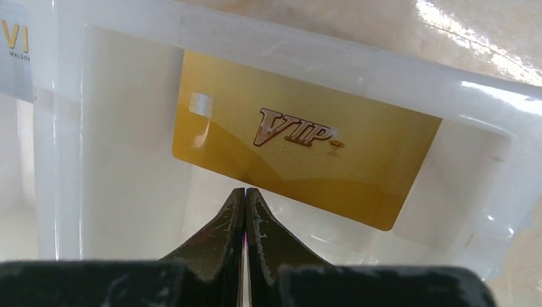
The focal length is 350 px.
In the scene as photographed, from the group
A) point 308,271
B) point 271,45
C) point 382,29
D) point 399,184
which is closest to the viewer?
point 308,271

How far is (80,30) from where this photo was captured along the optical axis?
0.087 m

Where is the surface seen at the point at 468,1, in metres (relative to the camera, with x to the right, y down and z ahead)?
(0.073, -0.057, 0.129)

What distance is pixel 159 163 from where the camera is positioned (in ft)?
0.479

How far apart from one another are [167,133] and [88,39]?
0.200ft

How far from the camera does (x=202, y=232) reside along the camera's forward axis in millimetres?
95

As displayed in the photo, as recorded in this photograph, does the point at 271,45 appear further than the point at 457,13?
No

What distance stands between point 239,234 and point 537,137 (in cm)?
7.0

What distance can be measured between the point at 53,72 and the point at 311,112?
0.079 metres

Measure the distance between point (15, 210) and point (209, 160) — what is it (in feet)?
0.569

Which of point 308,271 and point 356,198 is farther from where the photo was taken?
point 356,198

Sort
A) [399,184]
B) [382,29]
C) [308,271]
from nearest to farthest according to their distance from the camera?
[308,271] → [399,184] → [382,29]

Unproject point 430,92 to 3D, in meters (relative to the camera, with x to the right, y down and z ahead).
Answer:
(0.034, -0.013, 0.076)

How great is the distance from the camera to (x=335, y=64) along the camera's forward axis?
0.079 m

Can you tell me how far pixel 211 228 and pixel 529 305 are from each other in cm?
15.6

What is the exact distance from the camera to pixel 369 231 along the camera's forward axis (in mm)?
168

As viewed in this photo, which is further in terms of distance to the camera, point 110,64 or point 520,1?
point 520,1

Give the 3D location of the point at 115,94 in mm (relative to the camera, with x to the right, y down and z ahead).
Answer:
(-48, -18, 103)

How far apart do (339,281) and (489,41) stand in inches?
5.35

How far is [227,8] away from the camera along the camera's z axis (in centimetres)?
15.3

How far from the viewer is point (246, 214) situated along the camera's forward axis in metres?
0.115

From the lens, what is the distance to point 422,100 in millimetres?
77

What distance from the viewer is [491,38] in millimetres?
131
